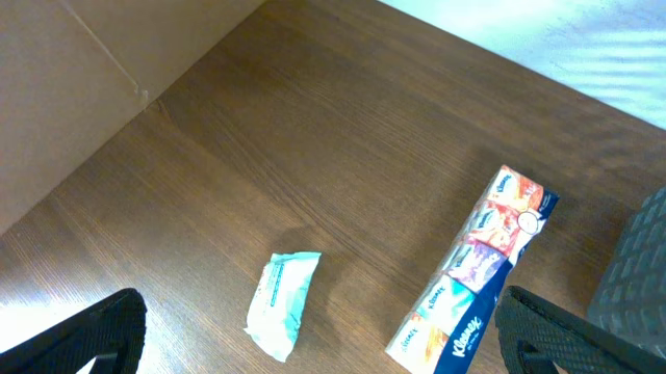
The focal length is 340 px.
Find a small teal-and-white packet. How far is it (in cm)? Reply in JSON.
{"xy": [278, 301], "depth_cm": 38.8}
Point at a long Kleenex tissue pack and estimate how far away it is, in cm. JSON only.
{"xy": [433, 344], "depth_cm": 34.7}
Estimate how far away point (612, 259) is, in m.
0.414
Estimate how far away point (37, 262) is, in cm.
47.8
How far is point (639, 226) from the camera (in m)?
0.386
